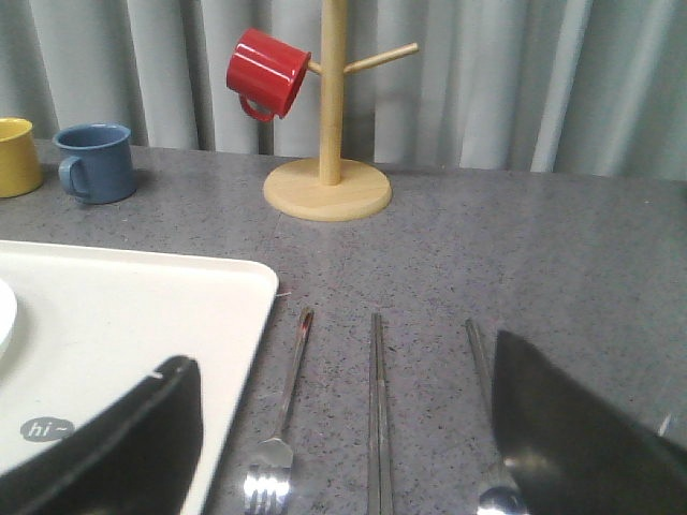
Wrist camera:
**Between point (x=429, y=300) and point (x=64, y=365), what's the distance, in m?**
Approximately 0.280 metres

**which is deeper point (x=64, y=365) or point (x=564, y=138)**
Point (x=564, y=138)

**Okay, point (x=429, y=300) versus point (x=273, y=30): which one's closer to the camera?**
Point (x=429, y=300)

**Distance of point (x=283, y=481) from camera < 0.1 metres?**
Nope

